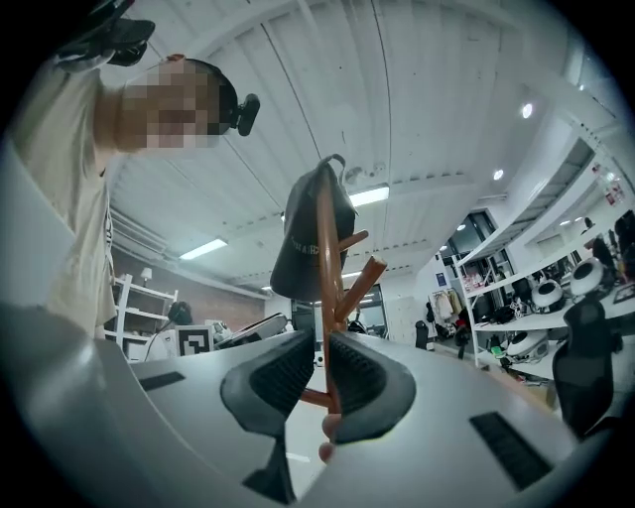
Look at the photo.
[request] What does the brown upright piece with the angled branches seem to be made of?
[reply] It seems to be made of wood.
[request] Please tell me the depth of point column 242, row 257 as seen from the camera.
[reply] 3.15 m
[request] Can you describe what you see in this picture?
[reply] A black gripper is closed around or near a brown rack with a dark cap hanging on it, in a white-ceilinged workspace with shelves, while a person with a blurred face stands at the left.
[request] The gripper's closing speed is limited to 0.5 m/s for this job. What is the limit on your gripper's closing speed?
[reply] 0.5 m/s
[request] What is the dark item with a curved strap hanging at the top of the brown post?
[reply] A cap
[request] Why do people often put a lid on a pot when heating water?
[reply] A lid keeps the heat in, so the water boils sooner.
